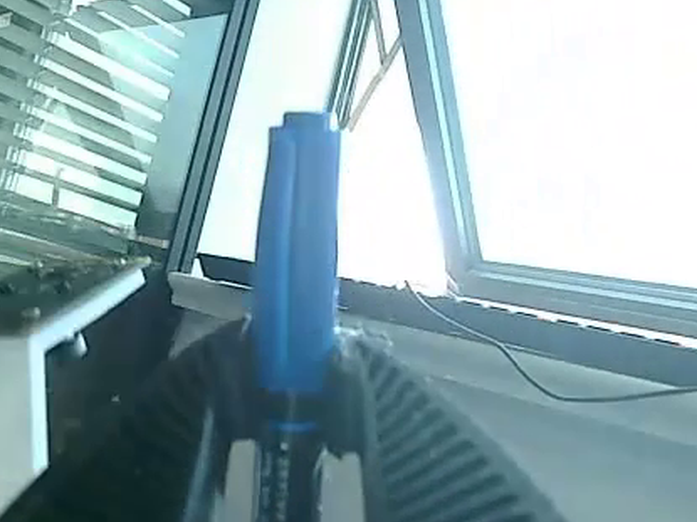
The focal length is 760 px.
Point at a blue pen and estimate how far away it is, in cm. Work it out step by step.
Position in the image: (294, 292)
Opposite edges: (255, 356), (330, 359)
Apparent size = √((330 − 255)² + (359 − 356)²) = 75 px
Actual size ≈ 1.2 cm
Depth = focal length × actual size / apparent size = 760 × 1.2 / 75 = 12.2 cm
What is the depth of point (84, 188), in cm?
74.2
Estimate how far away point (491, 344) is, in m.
0.499
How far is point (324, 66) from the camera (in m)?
0.880
